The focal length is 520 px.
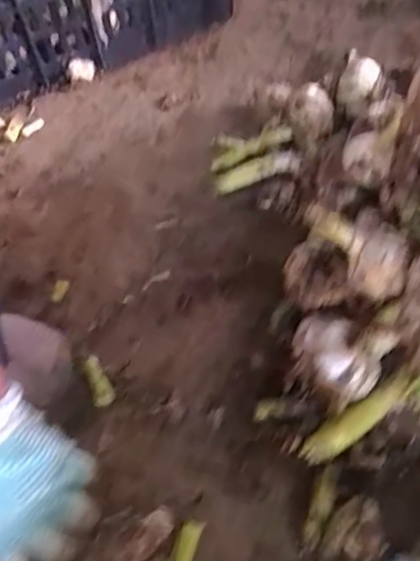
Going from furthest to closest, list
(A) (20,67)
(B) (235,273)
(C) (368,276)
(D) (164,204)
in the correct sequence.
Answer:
(A) (20,67), (D) (164,204), (B) (235,273), (C) (368,276)

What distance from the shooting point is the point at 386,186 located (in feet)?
1.28

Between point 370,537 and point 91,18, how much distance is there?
0.58 metres

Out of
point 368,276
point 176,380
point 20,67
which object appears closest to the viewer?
point 368,276

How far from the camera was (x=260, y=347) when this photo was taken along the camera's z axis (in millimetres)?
419

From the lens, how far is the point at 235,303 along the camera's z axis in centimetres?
44.7

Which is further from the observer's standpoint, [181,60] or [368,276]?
[181,60]

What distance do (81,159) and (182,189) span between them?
0.384 feet

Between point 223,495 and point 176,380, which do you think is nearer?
point 223,495

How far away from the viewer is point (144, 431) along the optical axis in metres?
0.39

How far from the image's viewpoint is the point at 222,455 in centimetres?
37.0

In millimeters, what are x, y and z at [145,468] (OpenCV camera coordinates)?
(-47, 139, 370)

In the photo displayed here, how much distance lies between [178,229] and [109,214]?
0.242 feet

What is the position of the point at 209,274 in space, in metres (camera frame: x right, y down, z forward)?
(0.000, -0.004, 0.472)

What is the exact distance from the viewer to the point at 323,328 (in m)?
0.33

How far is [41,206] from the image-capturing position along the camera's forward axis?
541 millimetres

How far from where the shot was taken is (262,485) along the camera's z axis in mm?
354

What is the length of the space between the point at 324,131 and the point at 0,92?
1.219 ft

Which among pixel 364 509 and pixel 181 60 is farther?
pixel 181 60

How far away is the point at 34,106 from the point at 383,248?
0.47 metres

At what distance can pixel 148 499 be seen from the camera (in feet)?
1.17

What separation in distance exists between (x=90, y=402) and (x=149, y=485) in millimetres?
81

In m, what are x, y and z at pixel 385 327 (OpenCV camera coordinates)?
(0.111, 0.031, 0.323)
